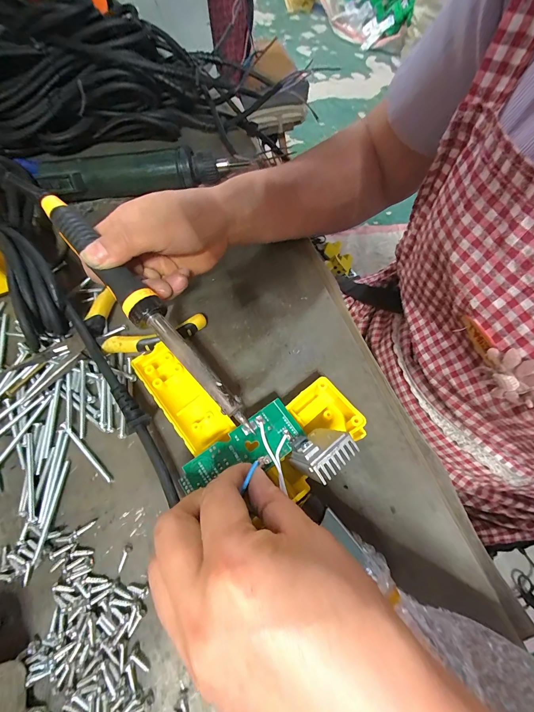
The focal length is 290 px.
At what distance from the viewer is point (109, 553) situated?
18.9 cm

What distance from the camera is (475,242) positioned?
0.175m

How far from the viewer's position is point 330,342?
0.250 metres

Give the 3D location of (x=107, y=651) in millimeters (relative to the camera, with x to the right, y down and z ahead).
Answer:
(-91, 169, 165)

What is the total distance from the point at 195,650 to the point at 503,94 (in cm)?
29.1

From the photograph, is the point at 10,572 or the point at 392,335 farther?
the point at 392,335

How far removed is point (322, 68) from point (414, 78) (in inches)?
97.37

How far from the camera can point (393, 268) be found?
400 millimetres

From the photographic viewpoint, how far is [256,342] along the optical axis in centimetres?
25.2

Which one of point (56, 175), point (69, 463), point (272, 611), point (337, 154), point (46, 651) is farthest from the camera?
point (56, 175)

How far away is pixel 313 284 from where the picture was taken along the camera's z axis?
279 millimetres

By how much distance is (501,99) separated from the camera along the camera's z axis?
15.8 cm

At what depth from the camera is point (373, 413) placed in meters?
0.225

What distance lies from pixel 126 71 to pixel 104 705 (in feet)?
1.732

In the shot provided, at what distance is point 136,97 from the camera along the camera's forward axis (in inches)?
13.66

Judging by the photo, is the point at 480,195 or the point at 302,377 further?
the point at 302,377

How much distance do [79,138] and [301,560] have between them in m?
0.515

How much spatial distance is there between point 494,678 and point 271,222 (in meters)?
0.330

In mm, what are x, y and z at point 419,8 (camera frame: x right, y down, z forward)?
(919, -2100, 1742)

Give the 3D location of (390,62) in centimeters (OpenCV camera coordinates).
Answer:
(84.2, -200.1, 196.9)

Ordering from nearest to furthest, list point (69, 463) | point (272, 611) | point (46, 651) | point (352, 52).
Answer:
point (272, 611)
point (46, 651)
point (69, 463)
point (352, 52)

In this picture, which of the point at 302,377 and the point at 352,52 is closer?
the point at 302,377

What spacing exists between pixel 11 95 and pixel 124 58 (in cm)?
15.2
